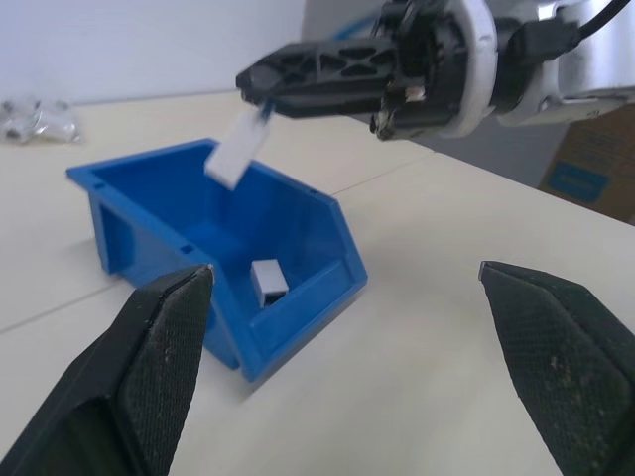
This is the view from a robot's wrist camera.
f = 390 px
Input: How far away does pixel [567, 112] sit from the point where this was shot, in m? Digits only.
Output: 0.197
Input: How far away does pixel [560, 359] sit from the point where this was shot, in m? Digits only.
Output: 0.070
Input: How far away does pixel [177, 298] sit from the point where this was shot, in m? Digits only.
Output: 0.076
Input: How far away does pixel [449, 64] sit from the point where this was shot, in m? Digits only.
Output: 0.174
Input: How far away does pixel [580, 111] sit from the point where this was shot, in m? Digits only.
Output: 0.197
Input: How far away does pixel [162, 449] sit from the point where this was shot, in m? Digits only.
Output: 0.069
